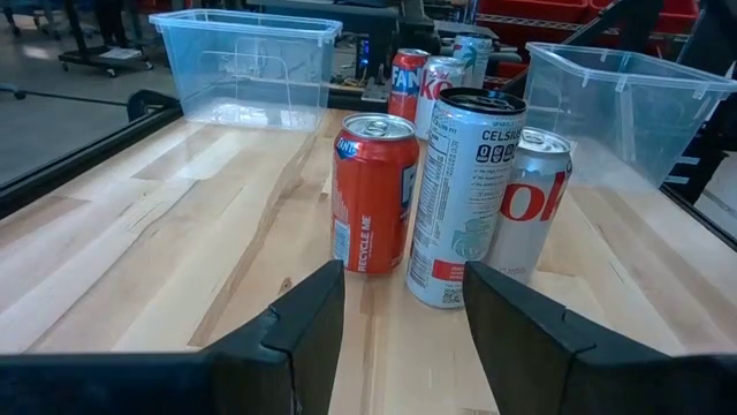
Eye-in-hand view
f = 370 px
Input: Compute the depth of pixel x=141, y=270 in camera coordinates.
Output: Somewhere near 0.300 metres.
Input: Compute the depth of pixel x=113, y=318 in camera coordinates.
Output: Somewhere near 0.257 metres.
Input: Compute the depth of pixel x=249, y=193 in camera coordinates.
Output: Somewhere near 0.416 metres.
Input: Compute the depth of pixel x=317, y=258 in camera coordinates.
Output: Somewhere near 0.329 metres.
Input: Compute the depth of pixel x=641, y=111 in camera coordinates.
Output: Somewhere near 0.443 metres.
